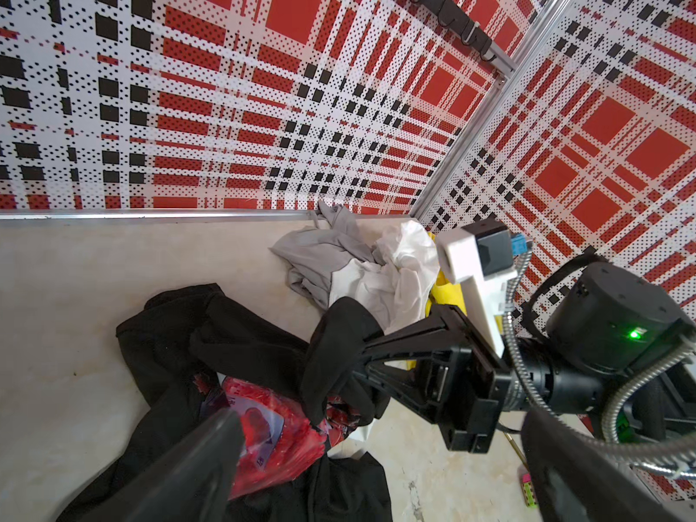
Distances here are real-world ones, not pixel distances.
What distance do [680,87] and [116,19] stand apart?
90.7cm

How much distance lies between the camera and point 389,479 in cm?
39.6

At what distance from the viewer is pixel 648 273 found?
552 mm

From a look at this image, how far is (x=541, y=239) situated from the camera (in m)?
0.704

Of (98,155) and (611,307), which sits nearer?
(611,307)

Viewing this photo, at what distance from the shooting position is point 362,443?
16.24 inches

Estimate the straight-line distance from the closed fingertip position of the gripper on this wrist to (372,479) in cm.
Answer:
34.5

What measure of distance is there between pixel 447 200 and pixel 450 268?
0.766m

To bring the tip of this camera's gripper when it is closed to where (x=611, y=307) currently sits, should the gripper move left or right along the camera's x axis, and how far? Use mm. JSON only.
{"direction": "right", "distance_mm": 162}

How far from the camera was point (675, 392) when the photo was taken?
0.205 metres

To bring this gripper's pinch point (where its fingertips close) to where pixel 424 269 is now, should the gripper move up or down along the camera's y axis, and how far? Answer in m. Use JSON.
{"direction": "up", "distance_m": 0.037}

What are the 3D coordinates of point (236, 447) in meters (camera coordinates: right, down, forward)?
(-0.036, 0.057, 0.101)

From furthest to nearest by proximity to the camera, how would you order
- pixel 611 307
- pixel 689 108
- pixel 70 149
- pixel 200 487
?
pixel 689 108 > pixel 70 149 > pixel 611 307 > pixel 200 487

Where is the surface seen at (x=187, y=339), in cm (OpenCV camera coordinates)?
(-19.2, 8.9, 38.3)

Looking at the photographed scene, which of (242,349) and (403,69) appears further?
(403,69)

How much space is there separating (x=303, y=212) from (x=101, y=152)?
0.365 meters

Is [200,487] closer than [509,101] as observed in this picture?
Yes

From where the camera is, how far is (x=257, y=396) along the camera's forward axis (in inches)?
11.77

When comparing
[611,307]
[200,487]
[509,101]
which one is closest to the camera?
[200,487]

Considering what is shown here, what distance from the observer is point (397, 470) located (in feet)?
1.333

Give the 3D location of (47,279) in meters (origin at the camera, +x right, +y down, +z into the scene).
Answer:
(-0.357, 0.020, 0.396)

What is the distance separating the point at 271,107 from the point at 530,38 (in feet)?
2.088

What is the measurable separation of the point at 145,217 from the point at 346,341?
1.517ft

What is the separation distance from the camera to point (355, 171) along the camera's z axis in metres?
0.742

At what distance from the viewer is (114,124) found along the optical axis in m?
0.445

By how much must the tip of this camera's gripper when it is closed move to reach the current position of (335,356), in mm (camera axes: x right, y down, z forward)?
(-18, 18, 134)

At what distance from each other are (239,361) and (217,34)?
0.399 m
